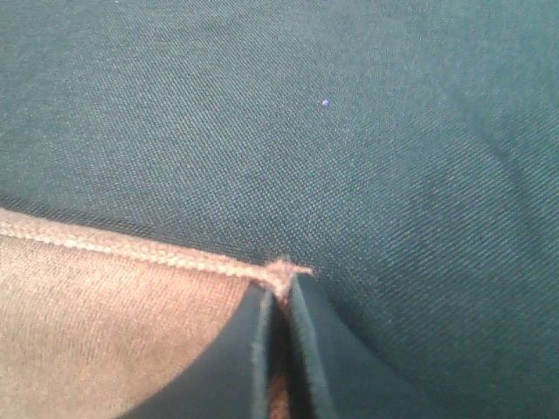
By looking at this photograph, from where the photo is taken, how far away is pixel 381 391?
0.219 feet

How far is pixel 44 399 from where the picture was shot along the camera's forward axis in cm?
11.8

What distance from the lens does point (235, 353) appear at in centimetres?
7.9

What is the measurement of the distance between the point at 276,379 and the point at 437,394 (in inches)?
1.83

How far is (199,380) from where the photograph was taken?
0.230 ft

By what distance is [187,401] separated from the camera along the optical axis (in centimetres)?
6.4

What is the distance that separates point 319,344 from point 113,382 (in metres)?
0.067

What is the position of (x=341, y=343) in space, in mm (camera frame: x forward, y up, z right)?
(83, -28, 12)

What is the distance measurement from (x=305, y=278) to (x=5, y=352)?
0.274 feet

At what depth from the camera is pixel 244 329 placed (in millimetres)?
87

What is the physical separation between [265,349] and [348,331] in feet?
0.057

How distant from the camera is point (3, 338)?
0.393ft

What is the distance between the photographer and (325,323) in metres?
0.090

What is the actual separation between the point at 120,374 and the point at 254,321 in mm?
52

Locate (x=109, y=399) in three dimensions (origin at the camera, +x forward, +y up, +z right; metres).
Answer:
(0.118, -0.055, -0.045)

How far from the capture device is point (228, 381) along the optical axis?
7.0 cm

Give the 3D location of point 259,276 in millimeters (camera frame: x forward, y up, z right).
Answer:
(118, -22, -5)
